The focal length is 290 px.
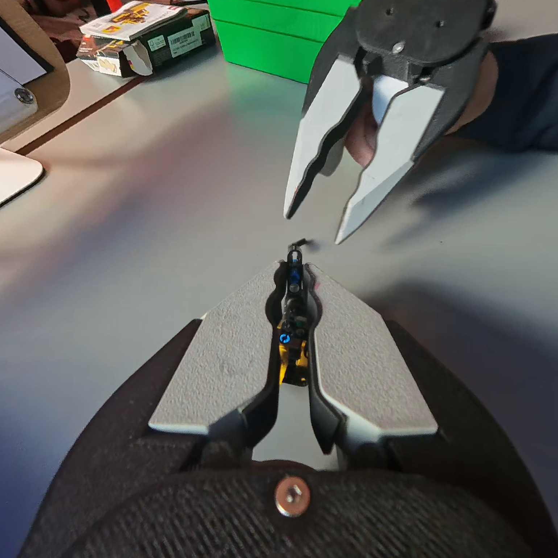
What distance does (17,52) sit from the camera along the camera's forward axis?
0.893 ft

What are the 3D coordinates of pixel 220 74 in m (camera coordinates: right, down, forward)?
(-0.083, -0.295, 0.449)

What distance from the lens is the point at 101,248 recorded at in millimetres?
254

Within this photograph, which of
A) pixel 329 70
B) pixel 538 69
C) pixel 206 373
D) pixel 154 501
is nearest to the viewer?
pixel 154 501

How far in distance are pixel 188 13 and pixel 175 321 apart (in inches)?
20.19

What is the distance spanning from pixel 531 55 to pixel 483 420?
1.017 ft

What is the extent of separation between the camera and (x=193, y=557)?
4.2 cm

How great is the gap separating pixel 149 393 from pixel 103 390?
138 mm

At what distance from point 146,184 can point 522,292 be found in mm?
334

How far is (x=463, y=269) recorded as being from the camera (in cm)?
20.7

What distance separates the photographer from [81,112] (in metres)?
0.41

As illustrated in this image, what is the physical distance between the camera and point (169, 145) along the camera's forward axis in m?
0.34

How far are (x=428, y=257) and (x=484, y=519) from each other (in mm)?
197

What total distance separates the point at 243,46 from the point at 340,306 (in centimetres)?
47.5

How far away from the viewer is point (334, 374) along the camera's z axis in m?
0.07

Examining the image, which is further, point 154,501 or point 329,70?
point 329,70

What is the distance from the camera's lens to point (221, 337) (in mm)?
89

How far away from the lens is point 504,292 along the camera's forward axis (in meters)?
0.19

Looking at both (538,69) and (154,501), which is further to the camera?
(538,69)

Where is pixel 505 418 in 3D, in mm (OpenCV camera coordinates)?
(123, 76, 147)

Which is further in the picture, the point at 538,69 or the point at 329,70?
the point at 538,69

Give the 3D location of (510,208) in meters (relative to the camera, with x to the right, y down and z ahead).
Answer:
(0.195, -0.058, 0.238)

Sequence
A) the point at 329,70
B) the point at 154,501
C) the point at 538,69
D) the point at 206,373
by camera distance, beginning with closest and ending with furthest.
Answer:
1. the point at 154,501
2. the point at 206,373
3. the point at 329,70
4. the point at 538,69
